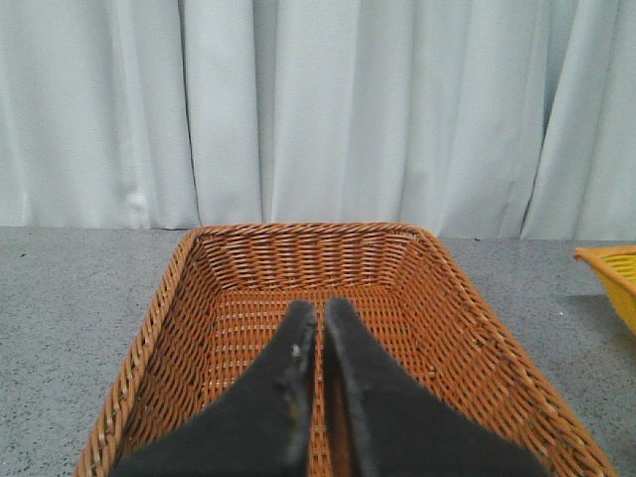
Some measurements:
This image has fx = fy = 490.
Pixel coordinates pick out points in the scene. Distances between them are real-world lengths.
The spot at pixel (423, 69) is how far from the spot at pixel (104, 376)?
18.9 inches
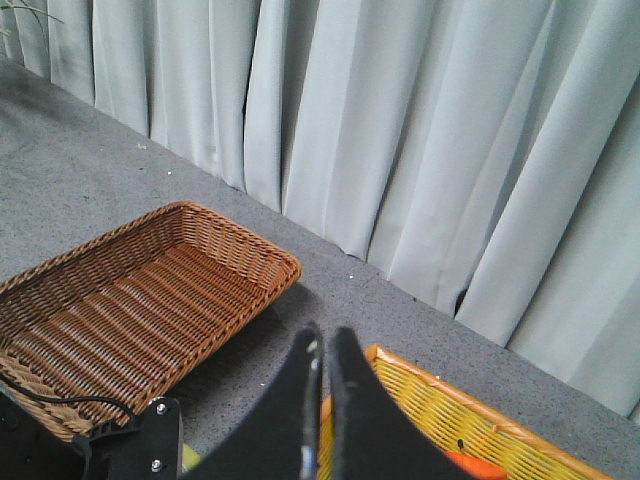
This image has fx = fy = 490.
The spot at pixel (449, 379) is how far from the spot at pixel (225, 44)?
22.6 inches
